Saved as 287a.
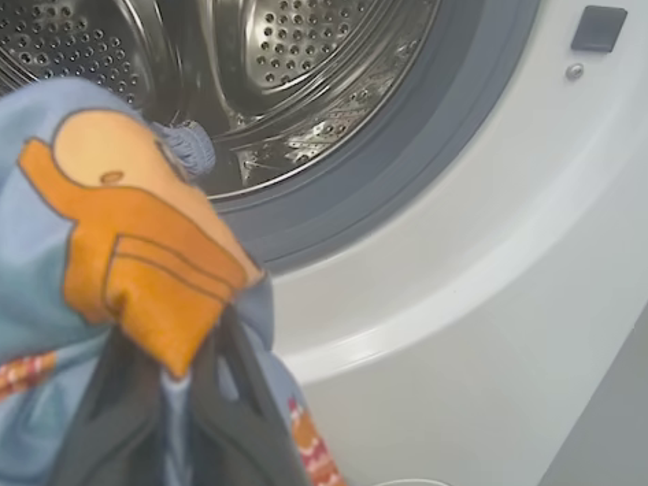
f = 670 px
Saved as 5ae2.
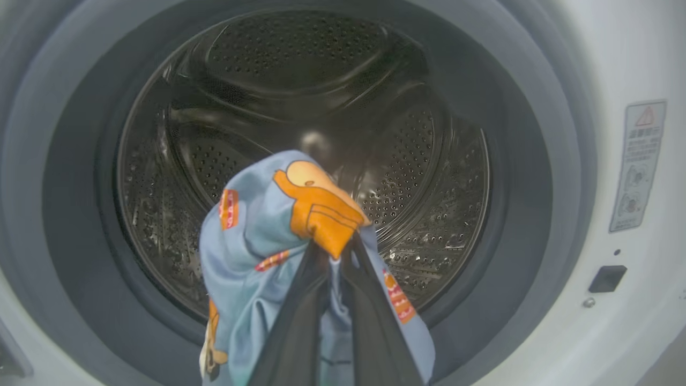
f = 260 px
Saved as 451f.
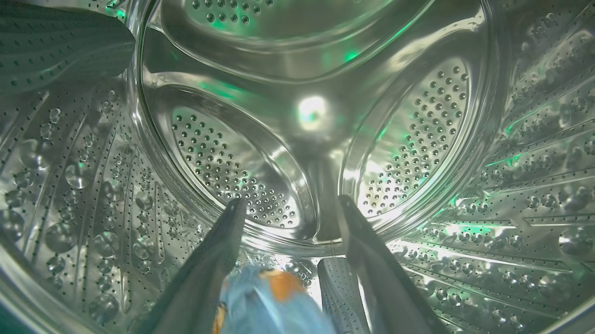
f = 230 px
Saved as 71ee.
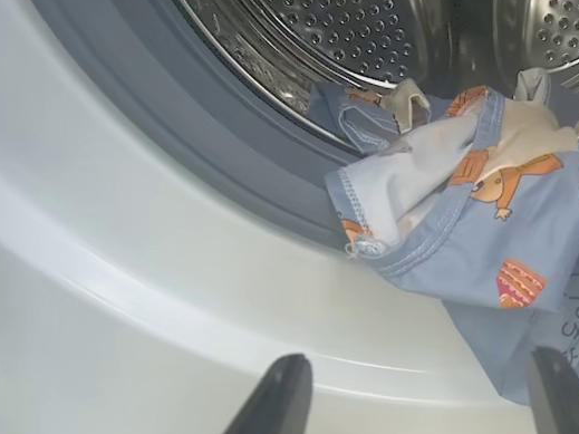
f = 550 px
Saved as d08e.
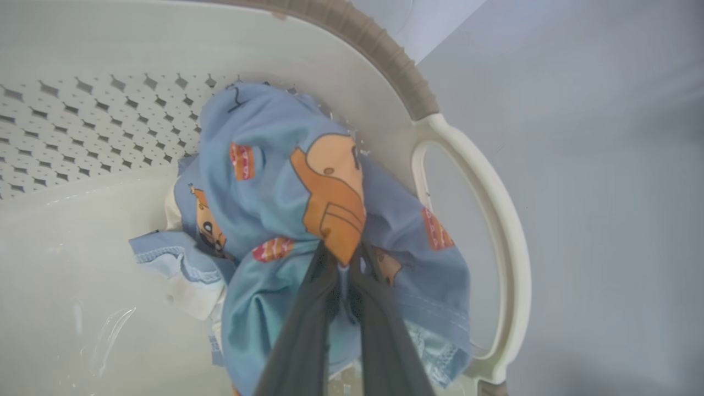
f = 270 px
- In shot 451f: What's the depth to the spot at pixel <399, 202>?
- About 37.7 cm
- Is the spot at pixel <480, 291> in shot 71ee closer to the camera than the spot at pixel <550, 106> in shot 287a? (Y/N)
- Y
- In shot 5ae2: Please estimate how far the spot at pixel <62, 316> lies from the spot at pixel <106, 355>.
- About 4.0 cm
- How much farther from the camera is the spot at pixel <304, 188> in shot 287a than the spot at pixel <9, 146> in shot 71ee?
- 15.0 cm
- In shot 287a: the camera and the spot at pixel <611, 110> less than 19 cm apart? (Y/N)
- N
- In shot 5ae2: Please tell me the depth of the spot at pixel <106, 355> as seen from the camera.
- About 16.2 cm
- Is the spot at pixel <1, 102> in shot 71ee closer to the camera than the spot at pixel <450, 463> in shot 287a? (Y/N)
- Y
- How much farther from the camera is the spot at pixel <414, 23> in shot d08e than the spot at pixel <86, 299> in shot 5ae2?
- 17.3 cm
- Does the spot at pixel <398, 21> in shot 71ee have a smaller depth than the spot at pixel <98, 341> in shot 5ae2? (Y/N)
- N
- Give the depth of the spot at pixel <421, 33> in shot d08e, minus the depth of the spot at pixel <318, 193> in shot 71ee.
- 10.2 cm
